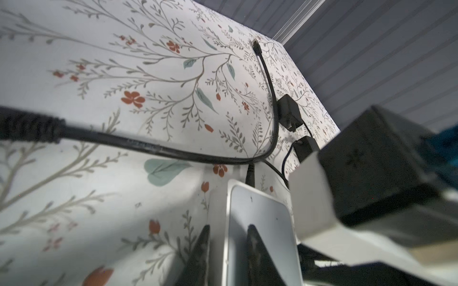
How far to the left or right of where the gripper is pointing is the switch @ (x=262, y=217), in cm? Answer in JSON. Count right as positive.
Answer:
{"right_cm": 2.5}
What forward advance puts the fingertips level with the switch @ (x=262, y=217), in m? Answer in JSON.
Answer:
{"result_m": 0.018}
